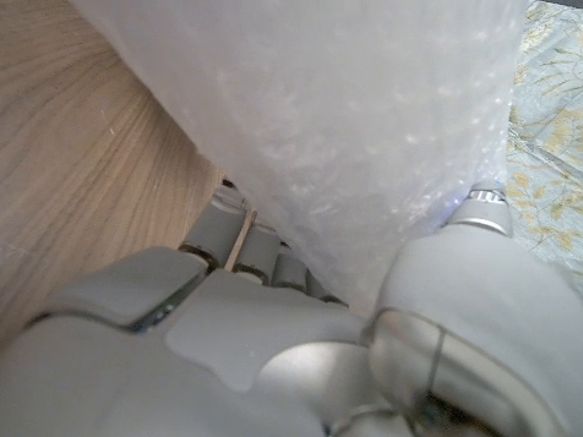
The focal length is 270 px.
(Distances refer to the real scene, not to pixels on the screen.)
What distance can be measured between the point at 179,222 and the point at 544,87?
0.794 meters

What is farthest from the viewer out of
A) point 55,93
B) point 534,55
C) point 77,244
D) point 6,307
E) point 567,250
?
point 534,55

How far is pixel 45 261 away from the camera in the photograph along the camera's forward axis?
6.11 inches

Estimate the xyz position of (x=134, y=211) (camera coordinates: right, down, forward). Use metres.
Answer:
(-0.123, -0.005, 0.227)

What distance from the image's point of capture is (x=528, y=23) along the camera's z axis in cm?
70.8

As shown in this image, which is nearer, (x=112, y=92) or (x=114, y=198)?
(x=114, y=198)

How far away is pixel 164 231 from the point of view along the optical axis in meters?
0.243

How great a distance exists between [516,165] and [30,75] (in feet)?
2.327

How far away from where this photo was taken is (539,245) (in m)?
0.414

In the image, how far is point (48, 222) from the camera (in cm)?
16.8

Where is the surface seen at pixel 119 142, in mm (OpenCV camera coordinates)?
(-149, -61, 253)

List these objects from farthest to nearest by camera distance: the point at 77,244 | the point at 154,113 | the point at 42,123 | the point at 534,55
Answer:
the point at 534,55, the point at 154,113, the point at 42,123, the point at 77,244

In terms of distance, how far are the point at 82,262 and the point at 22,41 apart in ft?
0.555

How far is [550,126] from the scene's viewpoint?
524 mm

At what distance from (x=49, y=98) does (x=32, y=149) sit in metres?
0.054

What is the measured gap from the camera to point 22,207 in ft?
0.525

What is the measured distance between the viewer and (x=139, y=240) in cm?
21.5

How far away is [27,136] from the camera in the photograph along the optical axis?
184 mm

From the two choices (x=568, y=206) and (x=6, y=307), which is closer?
(x=6, y=307)

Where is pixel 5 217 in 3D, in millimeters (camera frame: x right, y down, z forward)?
(-145, 0, 151)

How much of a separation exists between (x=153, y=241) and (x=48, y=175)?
73mm

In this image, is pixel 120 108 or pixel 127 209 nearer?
pixel 127 209

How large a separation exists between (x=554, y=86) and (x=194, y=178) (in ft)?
2.525
